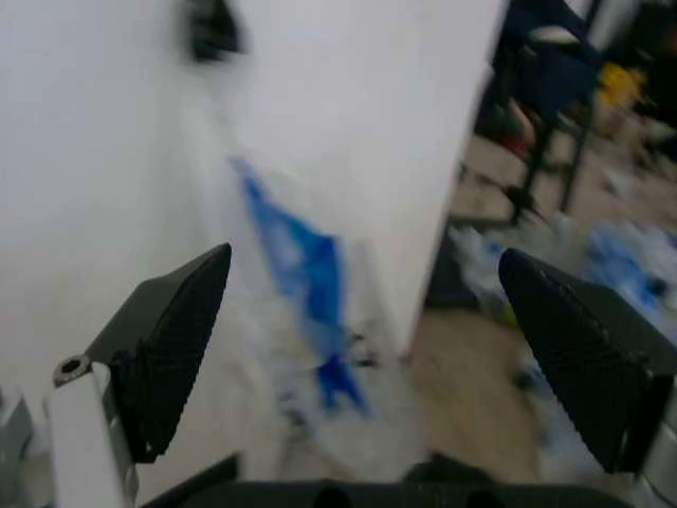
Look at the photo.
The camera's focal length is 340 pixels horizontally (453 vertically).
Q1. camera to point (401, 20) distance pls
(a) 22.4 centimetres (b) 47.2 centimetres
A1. (b) 47.2 centimetres

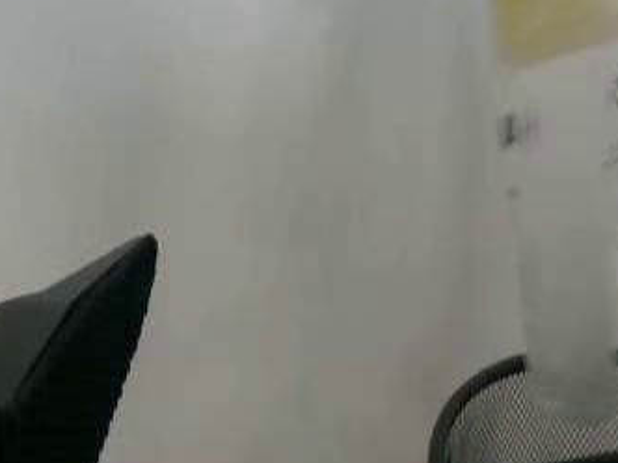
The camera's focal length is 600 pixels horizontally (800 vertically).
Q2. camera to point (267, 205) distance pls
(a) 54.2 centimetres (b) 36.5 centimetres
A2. (a) 54.2 centimetres

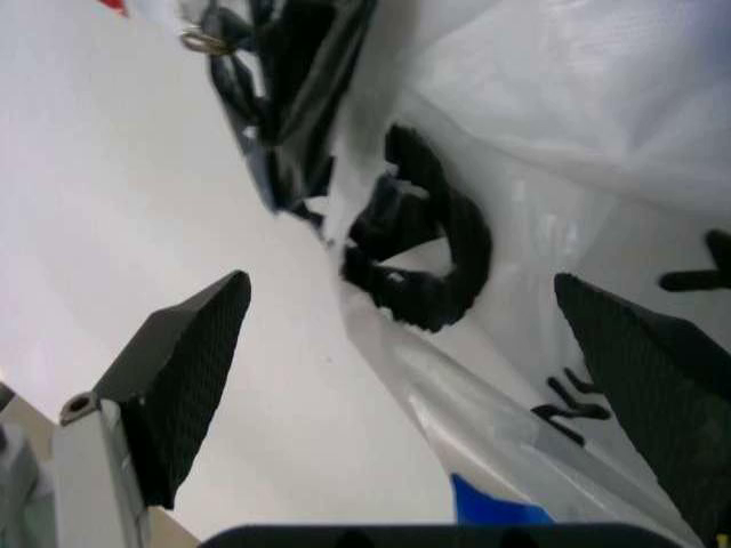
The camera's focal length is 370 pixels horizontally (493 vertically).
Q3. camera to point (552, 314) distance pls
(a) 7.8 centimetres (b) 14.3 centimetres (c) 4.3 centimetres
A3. (b) 14.3 centimetres

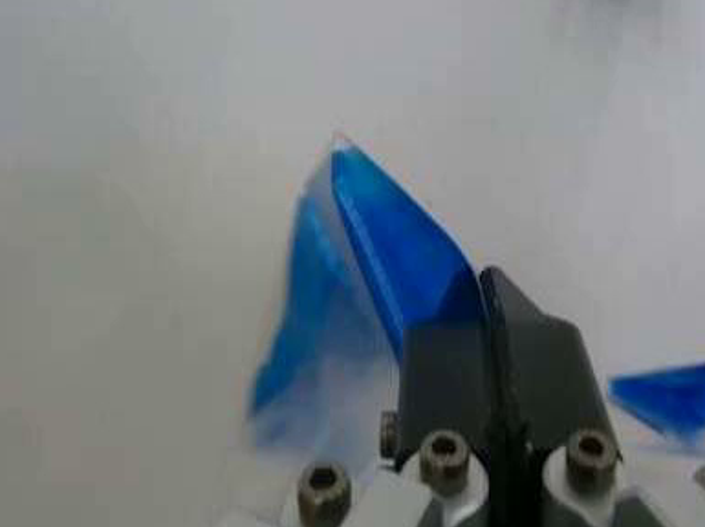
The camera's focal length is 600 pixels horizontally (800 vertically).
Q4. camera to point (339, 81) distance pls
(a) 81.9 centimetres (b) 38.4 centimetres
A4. (b) 38.4 centimetres

